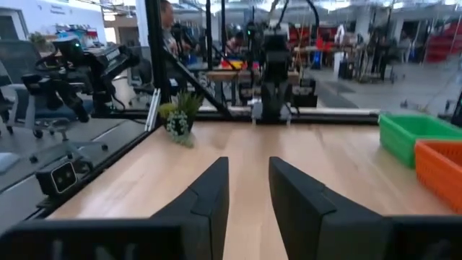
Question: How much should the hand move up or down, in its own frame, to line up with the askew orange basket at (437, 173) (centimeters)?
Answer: Go 15.1cm down.

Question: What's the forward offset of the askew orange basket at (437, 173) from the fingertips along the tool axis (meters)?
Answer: 0.248m more.

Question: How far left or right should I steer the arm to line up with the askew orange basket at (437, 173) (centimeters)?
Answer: 34.0cm to the right or so.

